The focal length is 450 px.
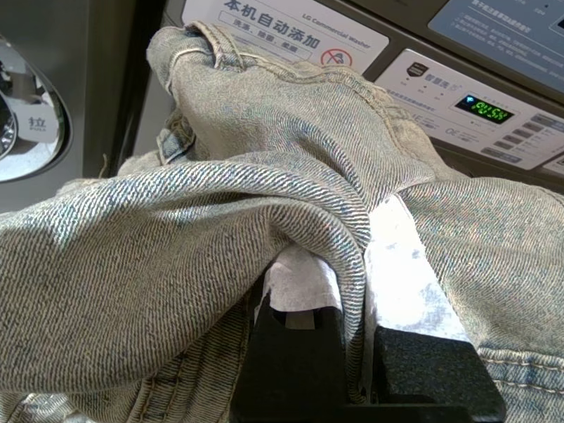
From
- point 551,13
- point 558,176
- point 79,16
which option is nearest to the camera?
point 551,13

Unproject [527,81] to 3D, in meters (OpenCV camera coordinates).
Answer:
(0.260, -0.138, 0.469)

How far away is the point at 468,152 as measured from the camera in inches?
23.31

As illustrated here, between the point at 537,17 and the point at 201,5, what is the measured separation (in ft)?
1.030

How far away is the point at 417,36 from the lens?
1.428ft

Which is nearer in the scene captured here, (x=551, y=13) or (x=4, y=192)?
(x=551, y=13)

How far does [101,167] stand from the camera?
0.839 meters

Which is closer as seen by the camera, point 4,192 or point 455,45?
point 455,45

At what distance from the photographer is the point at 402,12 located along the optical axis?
412 mm

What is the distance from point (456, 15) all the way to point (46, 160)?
66.2 cm

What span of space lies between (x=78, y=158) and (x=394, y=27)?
0.581 m

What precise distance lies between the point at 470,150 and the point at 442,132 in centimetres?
5.9

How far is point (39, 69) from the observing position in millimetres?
582

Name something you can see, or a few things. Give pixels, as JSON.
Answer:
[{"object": "denim garment", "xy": [130, 259]}]

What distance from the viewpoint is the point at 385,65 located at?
0.474 m

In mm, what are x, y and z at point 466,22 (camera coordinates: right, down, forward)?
(171, -175, 411)

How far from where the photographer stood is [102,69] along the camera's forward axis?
59.2 cm

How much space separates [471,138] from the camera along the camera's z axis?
1.857 feet
